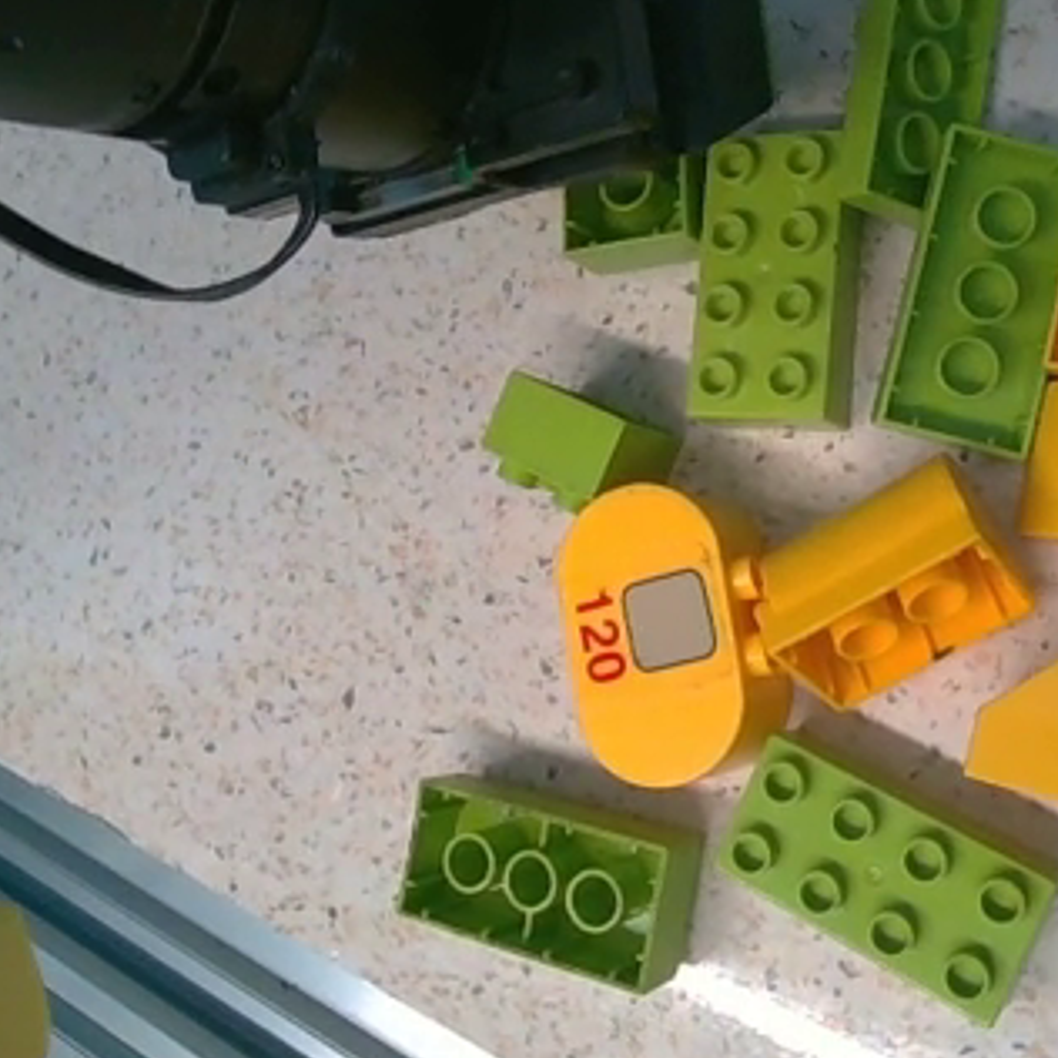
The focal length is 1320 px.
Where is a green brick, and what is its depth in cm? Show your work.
Position in the image: (888, 875)
Opposite edges: (741, 803), (1030, 950)
Span in pixels = √((1030 - 741)² + (950 - 803)²) = 324 px
Actual span ≈ 6.3 cm
Depth = focal length × actual span / span in pixels = 1320 × 6.3 / 324 = 25.7 cm
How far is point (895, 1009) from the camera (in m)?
0.28
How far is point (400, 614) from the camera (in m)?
0.34
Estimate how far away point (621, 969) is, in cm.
27.8
